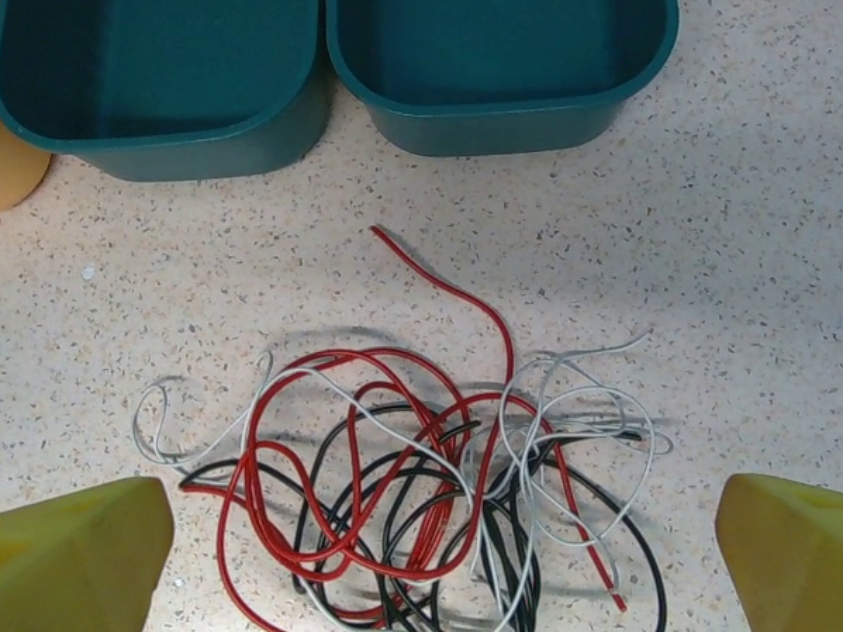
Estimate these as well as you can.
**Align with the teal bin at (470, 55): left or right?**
right

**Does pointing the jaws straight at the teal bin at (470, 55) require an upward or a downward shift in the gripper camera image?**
up

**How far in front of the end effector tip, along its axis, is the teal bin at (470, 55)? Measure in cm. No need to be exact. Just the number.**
29

